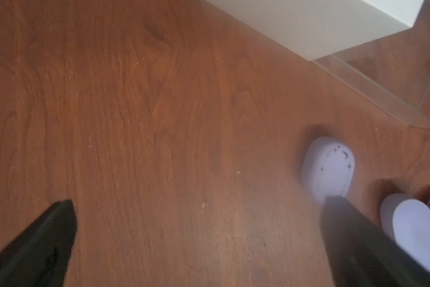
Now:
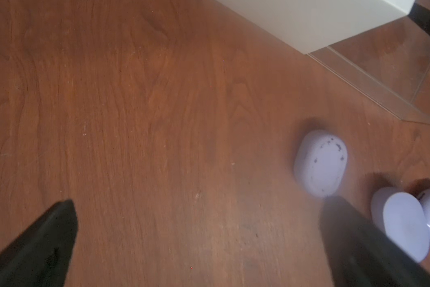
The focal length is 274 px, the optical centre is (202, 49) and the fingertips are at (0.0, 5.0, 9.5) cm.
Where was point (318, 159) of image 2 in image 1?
[325, 167]
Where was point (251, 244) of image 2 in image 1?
[258, 253]
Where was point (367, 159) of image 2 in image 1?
[374, 165]
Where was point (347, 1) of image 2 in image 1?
[349, 13]
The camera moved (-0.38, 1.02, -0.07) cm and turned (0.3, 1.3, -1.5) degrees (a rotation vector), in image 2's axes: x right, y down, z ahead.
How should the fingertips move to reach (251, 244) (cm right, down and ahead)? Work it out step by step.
In image 1: (258, 253)
Lens distortion: small, but non-square pixels can throw off triangulation
Depth ~ 27.1 cm
Right of the camera ~ 4.9 cm
Down from the camera ~ 18.1 cm
From the fingertips = (right, down, depth) - fingertips = (4.9, 18.1, 27.1) - (0.0, 5.0, 9.5) = (4.9, 13.1, 17.6) cm
Would the fingertips close on that exact spot? no
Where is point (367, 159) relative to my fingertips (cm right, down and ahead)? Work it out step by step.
In image 1: (374, 165)
Lens distortion: small
Without the rotation = (374, 165) rotated by (-0.3, -1.3, 1.5) degrees = (363, 169)
Disparity in y = 169 - 159 = 10 px
Pixels from centre = 169 - 49 = 120 px
Depth = (focal length * move down - pixels from centre * move ahead) / disparity = (274 * 1.02 - 120 * (-0.07)) / 10 = (279.48 - (-8.4)) / 10 = 287.88 / 10 = 28.8 cm
Right of the camera ~ 17.4 cm
Down from the camera ~ 10.8 cm
From the fingertips = (right, down, depth) - fingertips = (17.4, 10.8, 28.8) - (0.0, 5.0, 9.5) = (17.4, 5.8, 19.3) cm
Would the fingertips close on that exact spot? no
